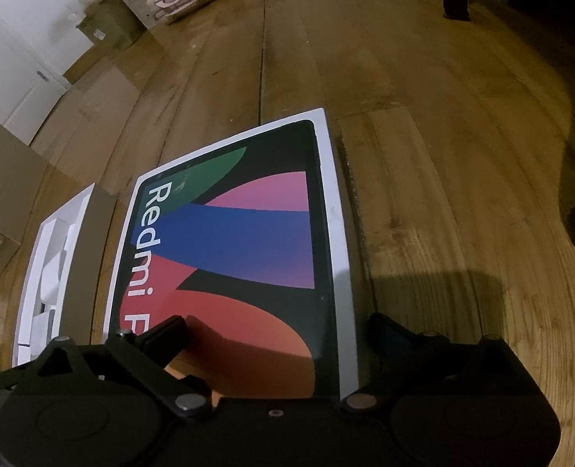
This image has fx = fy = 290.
viewer distance to pixel (50, 125): 93 centimeters
viewer distance to pixel (341, 41): 30 centimeters
viewer distance to pixel (327, 232): 13 centimeters
